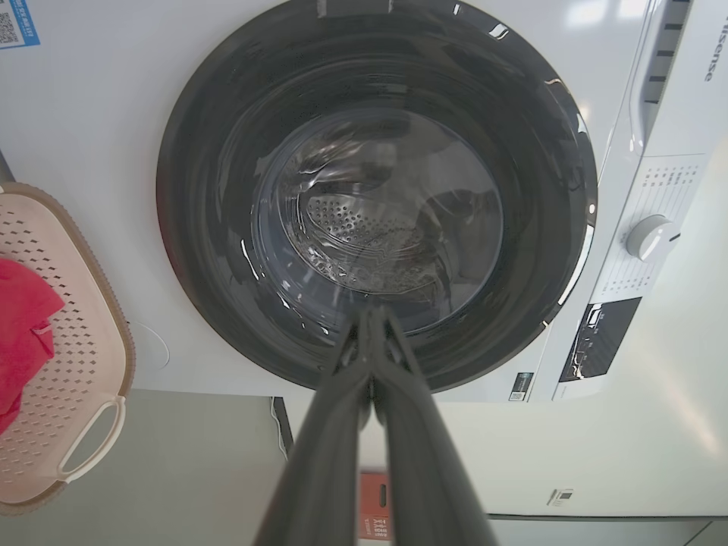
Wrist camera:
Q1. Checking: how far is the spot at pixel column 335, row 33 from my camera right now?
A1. 31.2 cm

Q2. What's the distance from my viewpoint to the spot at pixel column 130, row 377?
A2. 49.1 cm

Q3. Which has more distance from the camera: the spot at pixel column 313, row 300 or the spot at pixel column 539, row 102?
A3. the spot at pixel column 313, row 300

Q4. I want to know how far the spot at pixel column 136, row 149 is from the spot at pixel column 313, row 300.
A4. 28.1 cm

